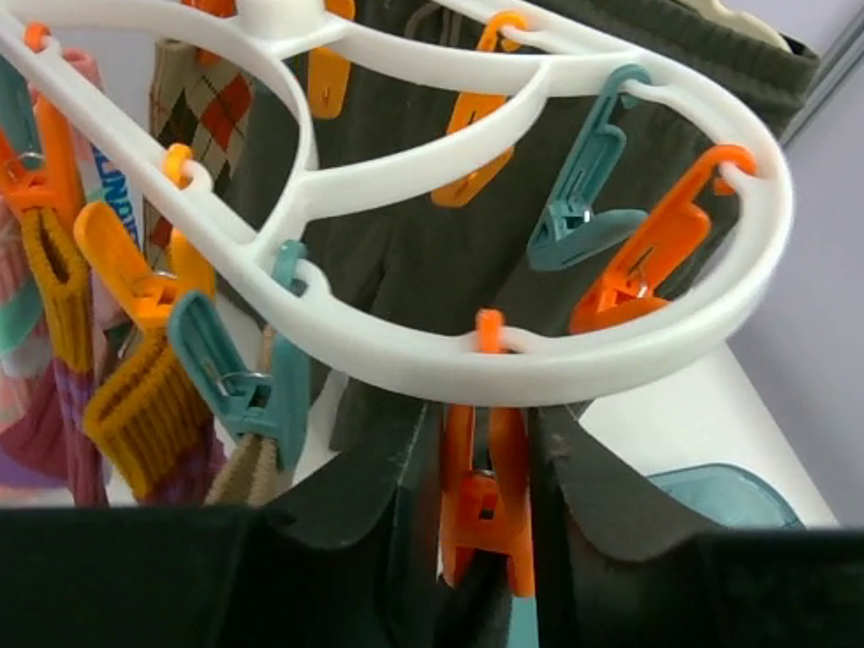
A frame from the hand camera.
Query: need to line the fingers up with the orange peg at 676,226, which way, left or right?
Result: right
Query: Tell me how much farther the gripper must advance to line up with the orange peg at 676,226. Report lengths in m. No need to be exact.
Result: 0.03
